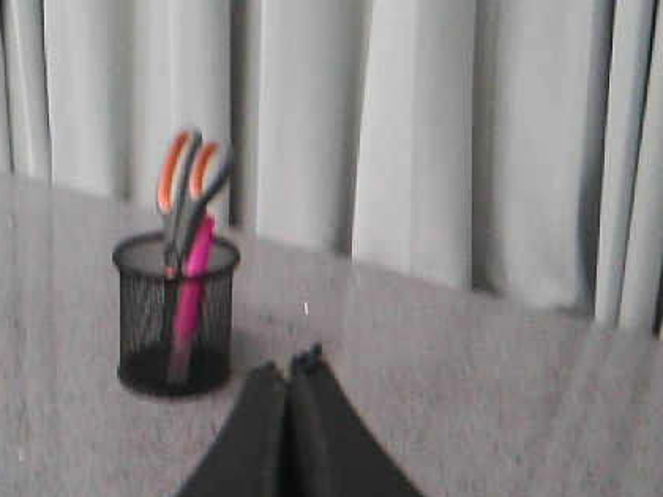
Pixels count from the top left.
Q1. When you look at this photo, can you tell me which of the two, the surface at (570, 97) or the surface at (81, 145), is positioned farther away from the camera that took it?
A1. the surface at (81, 145)

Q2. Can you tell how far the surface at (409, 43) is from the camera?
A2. 0.718 meters

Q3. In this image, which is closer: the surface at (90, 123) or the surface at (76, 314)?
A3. the surface at (76, 314)

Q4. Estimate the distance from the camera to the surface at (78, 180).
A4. 0.957 meters

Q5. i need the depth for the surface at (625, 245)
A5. 0.715 meters

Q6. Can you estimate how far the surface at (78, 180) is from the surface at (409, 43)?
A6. 0.472 meters

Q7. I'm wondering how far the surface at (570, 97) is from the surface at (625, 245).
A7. 0.142 meters

